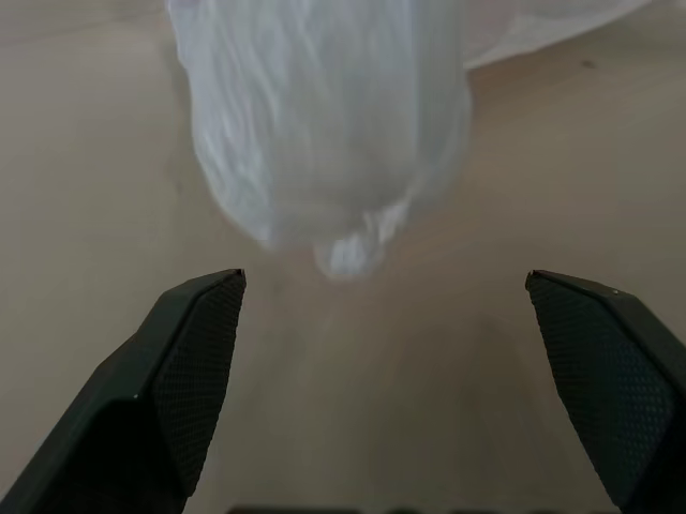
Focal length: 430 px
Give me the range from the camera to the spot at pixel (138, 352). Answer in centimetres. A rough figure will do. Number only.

6

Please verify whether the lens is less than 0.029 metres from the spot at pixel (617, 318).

Nope

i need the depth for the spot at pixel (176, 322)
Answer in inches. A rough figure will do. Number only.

3

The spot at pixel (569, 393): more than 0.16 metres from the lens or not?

Nope

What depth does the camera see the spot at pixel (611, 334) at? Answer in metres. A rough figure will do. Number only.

0.07

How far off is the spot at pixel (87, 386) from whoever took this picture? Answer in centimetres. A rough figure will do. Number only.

6

